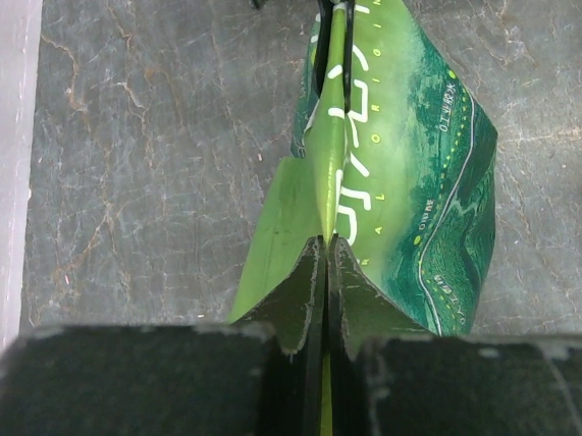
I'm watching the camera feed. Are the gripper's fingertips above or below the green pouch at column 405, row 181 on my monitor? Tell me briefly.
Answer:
In the frame, the gripper's fingertips are below the green pouch at column 405, row 181.
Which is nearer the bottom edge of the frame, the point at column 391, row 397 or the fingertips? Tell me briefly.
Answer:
The point at column 391, row 397 is closer to the bottom edge than the fingertips.
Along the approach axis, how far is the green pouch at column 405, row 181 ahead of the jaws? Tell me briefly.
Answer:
The green pouch at column 405, row 181 is 3.9 cm ahead.
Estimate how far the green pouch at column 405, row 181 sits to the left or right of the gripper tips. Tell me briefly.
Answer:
3.1 cm to the right or so.
